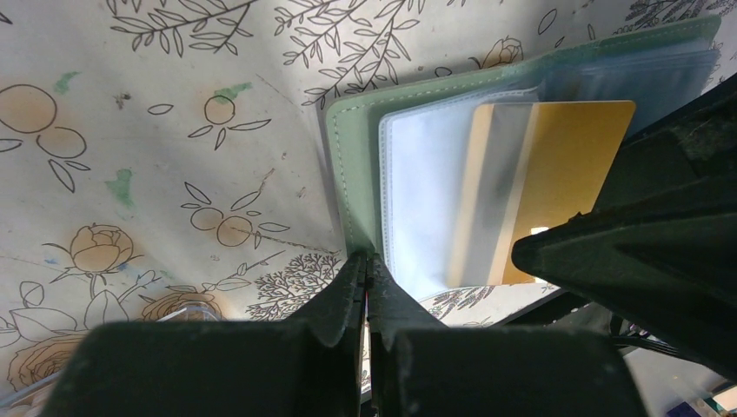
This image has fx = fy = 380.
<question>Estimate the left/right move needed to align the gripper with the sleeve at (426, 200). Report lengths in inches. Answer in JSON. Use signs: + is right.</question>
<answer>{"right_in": 0.9}</answer>
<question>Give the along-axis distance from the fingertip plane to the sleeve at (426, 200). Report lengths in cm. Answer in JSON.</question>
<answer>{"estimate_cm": 1.1}</answer>
